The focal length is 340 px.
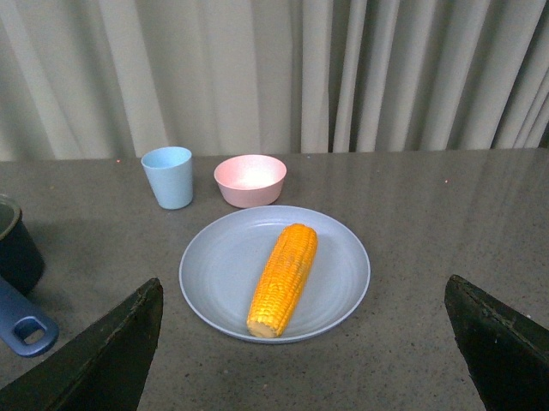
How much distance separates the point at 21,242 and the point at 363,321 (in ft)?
1.314

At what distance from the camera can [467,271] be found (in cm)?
42.6

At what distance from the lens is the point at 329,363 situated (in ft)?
1.066

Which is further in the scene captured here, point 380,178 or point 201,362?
point 380,178

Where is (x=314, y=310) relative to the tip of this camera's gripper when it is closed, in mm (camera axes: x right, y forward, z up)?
(35, 268, -87)

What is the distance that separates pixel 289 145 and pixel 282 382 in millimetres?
510

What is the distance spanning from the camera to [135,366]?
0.271 feet

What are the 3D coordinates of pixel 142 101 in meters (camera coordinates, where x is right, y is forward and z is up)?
(-0.248, 0.640, 0.204)

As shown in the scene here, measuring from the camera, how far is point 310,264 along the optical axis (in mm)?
390

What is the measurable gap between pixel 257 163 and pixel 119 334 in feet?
1.762

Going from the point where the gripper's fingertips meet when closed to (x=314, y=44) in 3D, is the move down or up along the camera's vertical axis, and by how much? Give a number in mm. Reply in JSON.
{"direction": "up", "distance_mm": 308}

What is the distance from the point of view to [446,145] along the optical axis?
0.727 m

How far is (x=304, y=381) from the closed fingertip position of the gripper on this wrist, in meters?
0.251

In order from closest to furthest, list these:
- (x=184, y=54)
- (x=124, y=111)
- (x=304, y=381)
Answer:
(x=304, y=381) < (x=184, y=54) < (x=124, y=111)

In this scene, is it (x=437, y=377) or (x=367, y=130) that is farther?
(x=367, y=130)

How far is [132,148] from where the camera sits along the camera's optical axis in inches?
28.51

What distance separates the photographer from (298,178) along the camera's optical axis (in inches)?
24.63

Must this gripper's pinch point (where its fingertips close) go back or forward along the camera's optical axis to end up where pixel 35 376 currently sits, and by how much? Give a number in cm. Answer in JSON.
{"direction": "back", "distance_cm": 3.7}

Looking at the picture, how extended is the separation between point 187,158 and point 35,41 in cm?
33.3

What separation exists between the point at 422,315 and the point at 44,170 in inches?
27.99

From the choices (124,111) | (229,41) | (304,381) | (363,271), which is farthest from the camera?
(124,111)

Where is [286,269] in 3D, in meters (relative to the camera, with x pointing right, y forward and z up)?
(0.013, 0.365, -0.064)

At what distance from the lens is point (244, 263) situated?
1.418 feet

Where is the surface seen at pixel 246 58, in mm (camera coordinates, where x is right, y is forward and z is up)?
(-49, 598, 266)

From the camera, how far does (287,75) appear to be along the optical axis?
25.28 inches

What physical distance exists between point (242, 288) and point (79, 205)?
0.343m

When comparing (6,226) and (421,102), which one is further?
(421,102)
